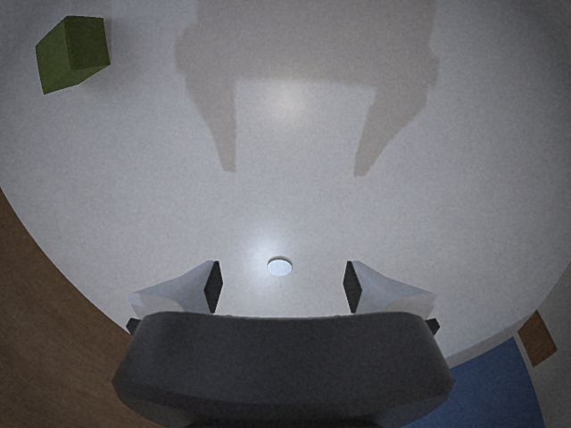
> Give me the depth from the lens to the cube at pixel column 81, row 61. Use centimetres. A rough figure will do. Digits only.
6
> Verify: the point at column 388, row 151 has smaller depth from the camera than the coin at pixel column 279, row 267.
yes
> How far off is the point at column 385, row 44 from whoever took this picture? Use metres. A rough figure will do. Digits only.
0.09
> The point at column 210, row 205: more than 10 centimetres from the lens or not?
yes
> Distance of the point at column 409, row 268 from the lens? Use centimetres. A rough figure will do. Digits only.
18
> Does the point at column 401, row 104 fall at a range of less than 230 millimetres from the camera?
yes
